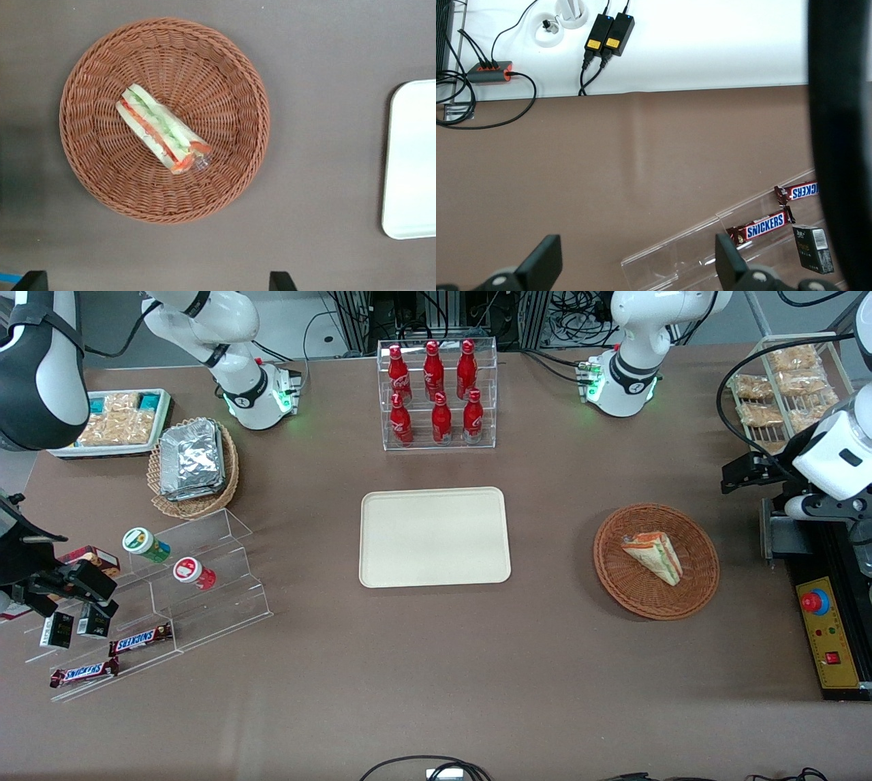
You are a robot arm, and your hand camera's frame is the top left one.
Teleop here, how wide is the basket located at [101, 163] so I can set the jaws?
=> Around 29 cm, I'd say.
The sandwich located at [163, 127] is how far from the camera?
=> That's 49 cm.
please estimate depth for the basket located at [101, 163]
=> About 58 cm.
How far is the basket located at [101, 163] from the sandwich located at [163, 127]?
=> I'd say 14 cm.
